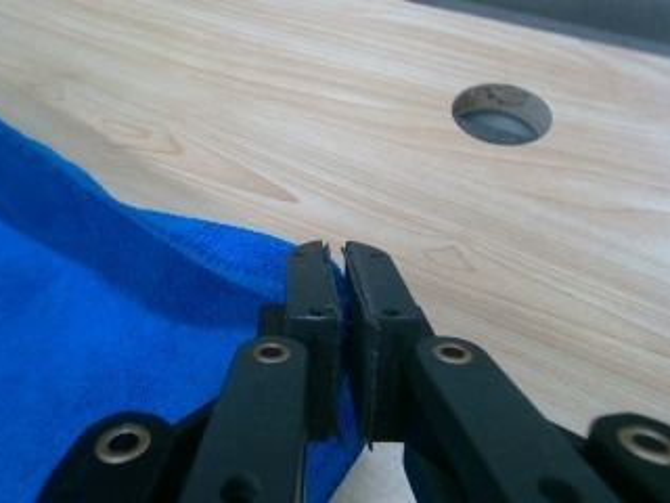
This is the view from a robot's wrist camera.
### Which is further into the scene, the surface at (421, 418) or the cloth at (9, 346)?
The cloth at (9, 346).

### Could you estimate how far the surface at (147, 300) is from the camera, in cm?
17.6 cm.

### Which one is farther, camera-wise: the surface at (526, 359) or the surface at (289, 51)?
The surface at (289, 51).

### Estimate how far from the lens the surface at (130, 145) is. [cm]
23.8 cm.

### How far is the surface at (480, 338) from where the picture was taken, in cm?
17.5 cm.

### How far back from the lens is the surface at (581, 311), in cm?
18.1 cm.

